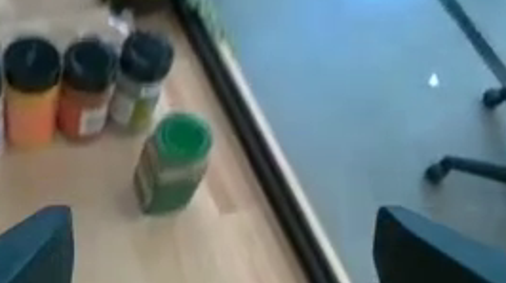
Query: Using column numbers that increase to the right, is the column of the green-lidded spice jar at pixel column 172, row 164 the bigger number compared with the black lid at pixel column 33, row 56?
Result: Yes
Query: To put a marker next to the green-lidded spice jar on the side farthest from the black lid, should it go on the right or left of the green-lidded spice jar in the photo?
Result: Right
